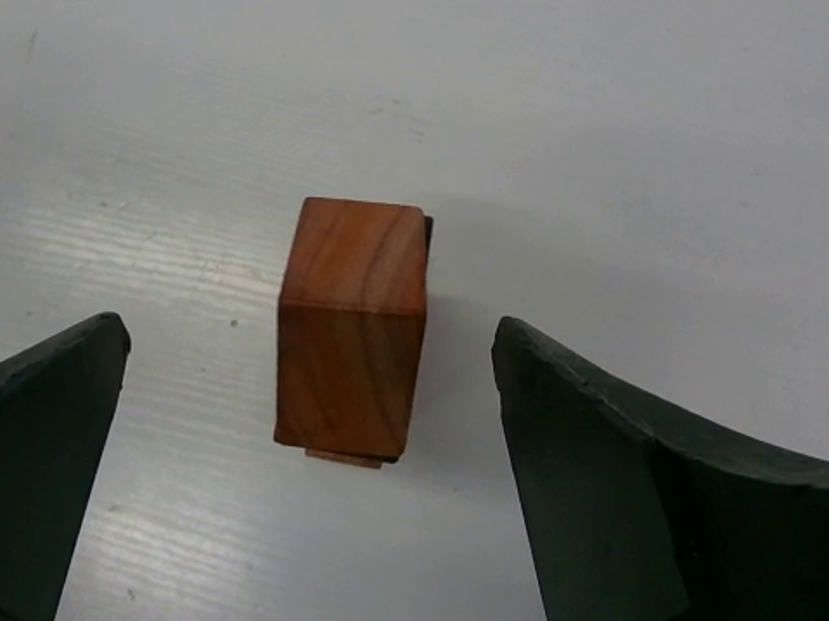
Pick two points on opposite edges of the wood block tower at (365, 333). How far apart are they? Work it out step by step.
Actual size ~ 3.0 cm
Opposite edges: (277, 325), (422, 339)
Size in pixels = sqrt((422 - 277)**2 + (339 - 325)**2) = 146 px
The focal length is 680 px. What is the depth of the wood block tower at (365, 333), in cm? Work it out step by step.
Distance from the camera = focal length * actual size / size in pixels = 680 * 3.0 / 146 = 14.0 cm
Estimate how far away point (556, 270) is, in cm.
28.1
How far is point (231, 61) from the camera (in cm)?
30.6
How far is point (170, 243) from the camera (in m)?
0.290
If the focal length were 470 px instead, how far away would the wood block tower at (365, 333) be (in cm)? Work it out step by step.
Distance from the camera = focal length * actual size / size in pixels = 470 * 3.0 / 146 = 9.7 cm
